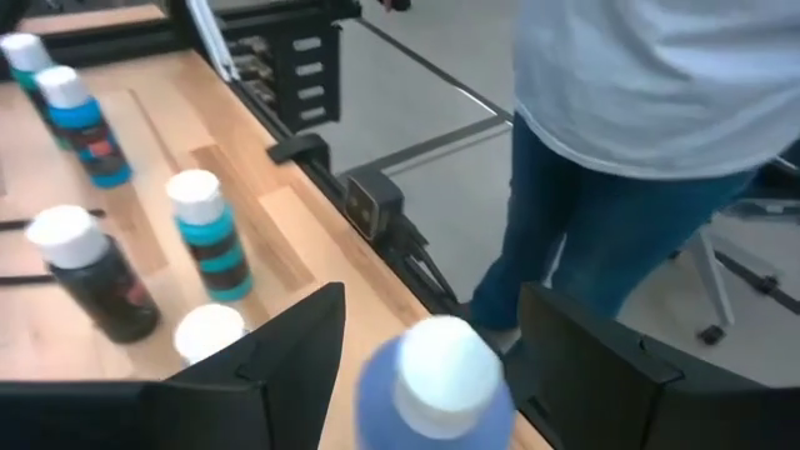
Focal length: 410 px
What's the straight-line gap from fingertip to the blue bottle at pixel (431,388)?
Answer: 0.9 inches
